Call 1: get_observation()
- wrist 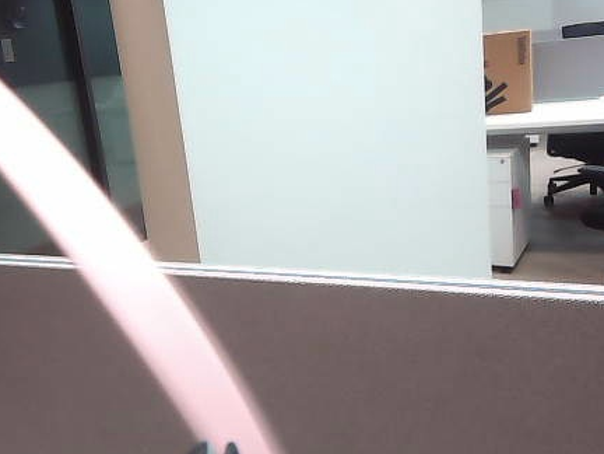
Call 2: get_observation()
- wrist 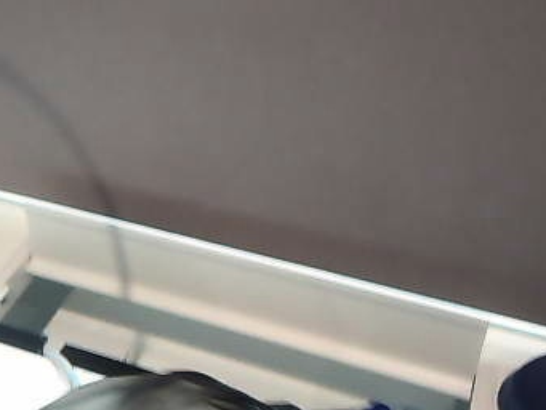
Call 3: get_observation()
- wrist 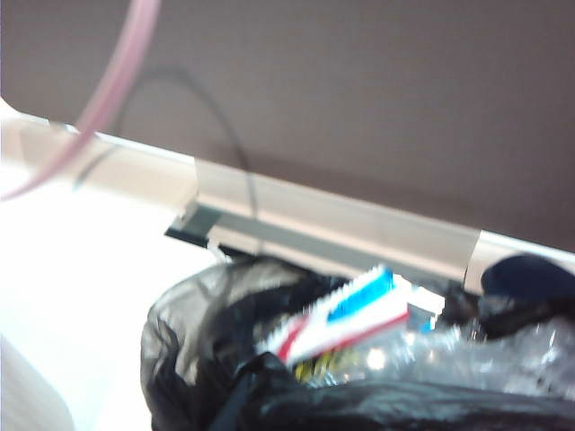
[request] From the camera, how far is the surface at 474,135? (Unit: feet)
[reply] 1.3
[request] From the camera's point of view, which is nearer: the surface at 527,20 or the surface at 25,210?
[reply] surface at 527,20
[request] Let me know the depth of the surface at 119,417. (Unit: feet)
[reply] 1.3
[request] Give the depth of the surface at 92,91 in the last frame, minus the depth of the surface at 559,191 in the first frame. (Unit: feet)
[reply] -12.8
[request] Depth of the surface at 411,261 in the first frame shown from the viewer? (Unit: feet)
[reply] 6.7
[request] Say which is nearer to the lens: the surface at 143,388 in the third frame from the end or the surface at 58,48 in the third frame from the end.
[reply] surface at 143,388 in the third frame from the end
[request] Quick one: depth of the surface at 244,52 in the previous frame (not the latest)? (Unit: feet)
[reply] 1.5
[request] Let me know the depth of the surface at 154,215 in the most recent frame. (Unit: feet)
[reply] 1.9
